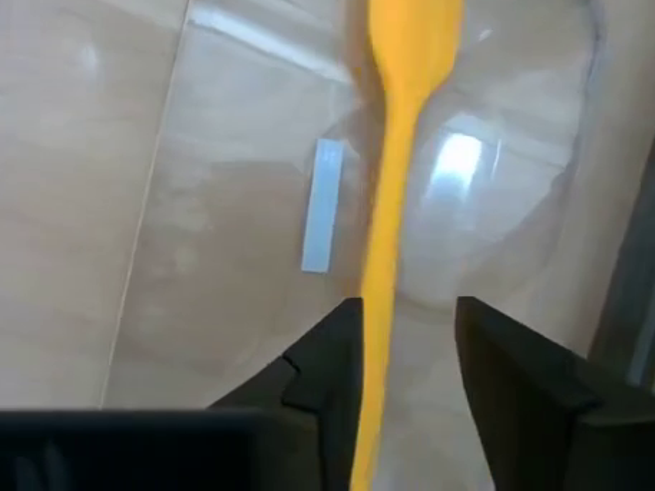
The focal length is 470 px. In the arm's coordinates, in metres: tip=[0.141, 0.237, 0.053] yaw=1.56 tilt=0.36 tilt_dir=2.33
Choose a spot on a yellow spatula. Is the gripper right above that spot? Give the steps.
Yellow spatula: at (416, 2)
Where the gripper would land: (351, 272)
Offset right in the image ≈ 0.019 m
Offset up in the image ≈ 0.090 m
Image right, in the arm's axes = (cos(yaw), sin(yaw)) = (cos(1.56), sin(1.56)) = (0.011, 1.000)
Image up, in the arm's axes = (-sin(yaw), cos(yaw)) = (-1.000, 0.011)
Move = offset right · image right + offset up · image up = 0.019 · (0.011, 1.000) + 0.090 · (-1.000, 0.011) = (-0.090, 0.020) m
Goal = tip + move = (0.141, 0.237) + (-0.090, 0.020) = (0.051, 0.257) m
Distance to move = √((-0.090)² + 0.020²) = 0.092 m
Lined up (within 0.02 m)? 0.092 ≥ 0.02, so no
